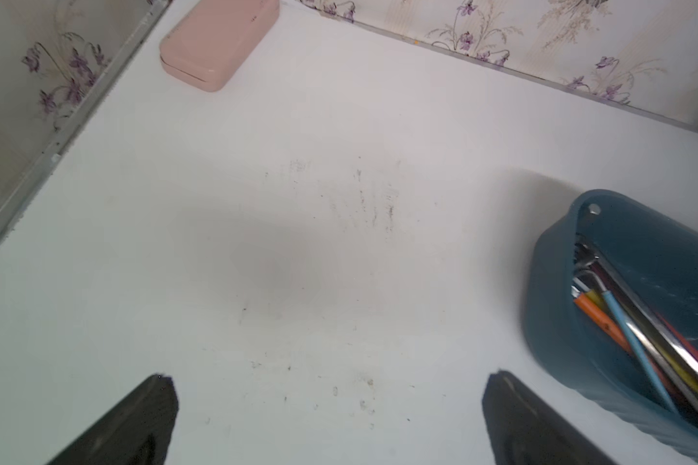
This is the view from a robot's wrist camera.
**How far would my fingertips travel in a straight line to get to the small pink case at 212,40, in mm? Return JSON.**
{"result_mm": 349}

